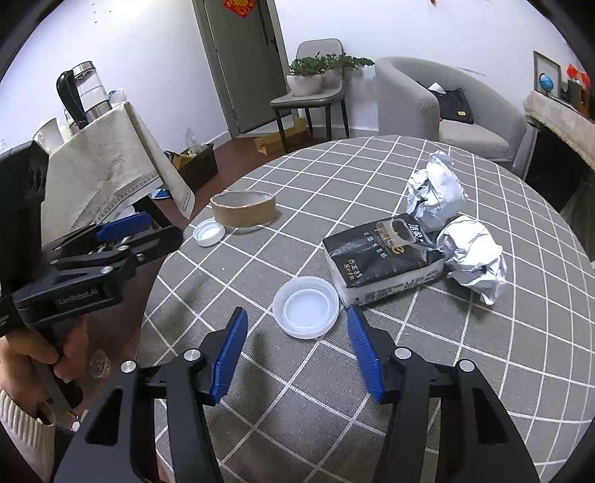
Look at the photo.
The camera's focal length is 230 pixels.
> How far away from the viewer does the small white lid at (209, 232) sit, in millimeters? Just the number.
212
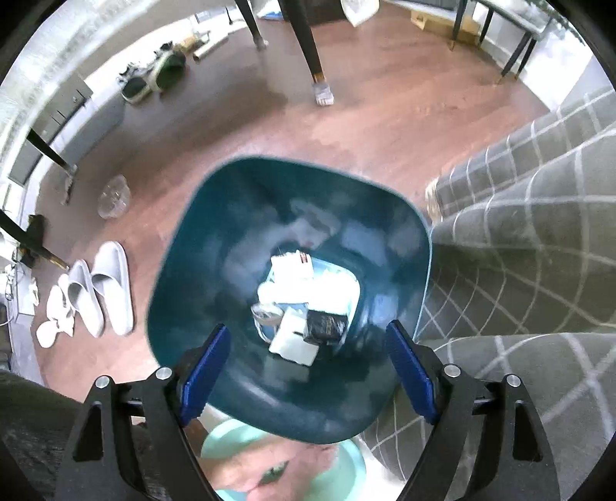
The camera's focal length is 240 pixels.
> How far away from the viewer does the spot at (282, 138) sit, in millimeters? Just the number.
547
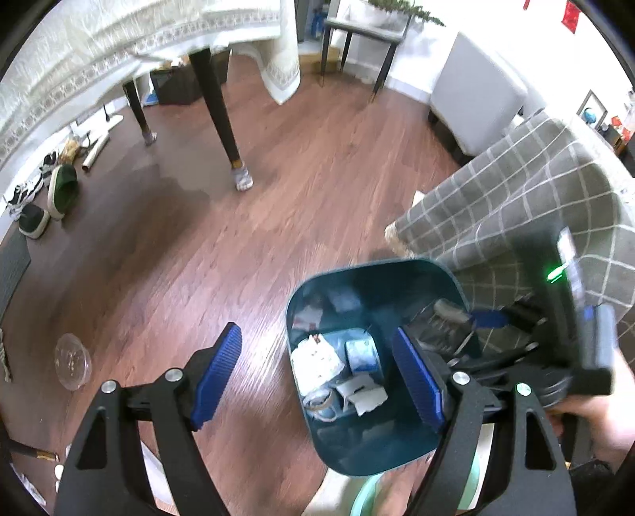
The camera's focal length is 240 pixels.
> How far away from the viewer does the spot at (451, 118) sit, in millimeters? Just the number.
865
